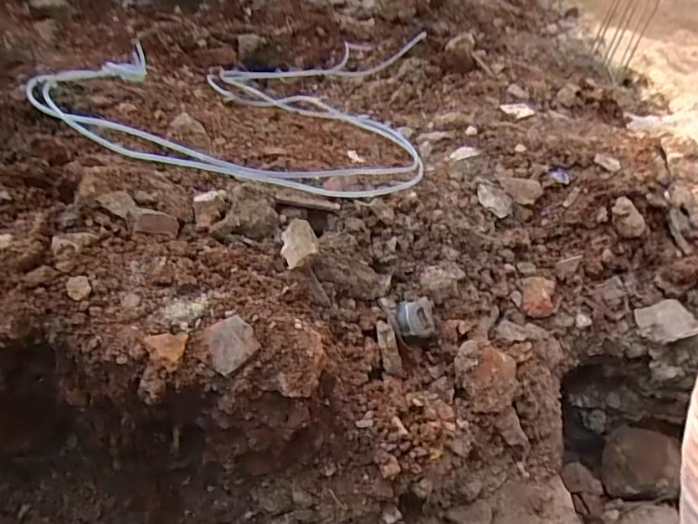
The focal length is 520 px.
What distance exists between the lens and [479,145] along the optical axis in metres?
1.102

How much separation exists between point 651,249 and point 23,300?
1032 millimetres

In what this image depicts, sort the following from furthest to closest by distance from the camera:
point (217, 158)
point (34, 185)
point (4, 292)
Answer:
point (217, 158) > point (34, 185) > point (4, 292)

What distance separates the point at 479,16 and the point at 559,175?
1.870 meters

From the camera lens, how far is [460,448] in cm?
74.7

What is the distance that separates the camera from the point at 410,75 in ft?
4.957

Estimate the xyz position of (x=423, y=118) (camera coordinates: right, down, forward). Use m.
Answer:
(0.178, -0.346, 1.249)

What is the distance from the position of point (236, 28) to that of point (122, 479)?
1.945 metres

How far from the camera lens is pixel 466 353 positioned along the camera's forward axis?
75.4 cm

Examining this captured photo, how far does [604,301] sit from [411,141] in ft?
1.702

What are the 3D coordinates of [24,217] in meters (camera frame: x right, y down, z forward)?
(-0.431, -0.059, 0.689)

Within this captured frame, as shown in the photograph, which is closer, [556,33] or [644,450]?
[644,450]

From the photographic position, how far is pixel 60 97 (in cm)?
93.4

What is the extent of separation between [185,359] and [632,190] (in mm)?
869

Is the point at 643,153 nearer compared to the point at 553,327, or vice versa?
the point at 553,327

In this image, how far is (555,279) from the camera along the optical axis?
3.138 ft

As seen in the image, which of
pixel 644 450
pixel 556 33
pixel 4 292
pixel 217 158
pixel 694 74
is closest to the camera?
pixel 4 292

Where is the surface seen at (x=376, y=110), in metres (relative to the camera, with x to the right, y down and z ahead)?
(0.072, -0.401, 1.376)

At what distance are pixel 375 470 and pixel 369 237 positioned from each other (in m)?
0.344

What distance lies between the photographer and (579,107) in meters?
1.329

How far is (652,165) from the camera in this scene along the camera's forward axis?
1.062 metres

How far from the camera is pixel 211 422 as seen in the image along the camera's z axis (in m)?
0.602

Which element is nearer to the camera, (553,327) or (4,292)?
(4,292)
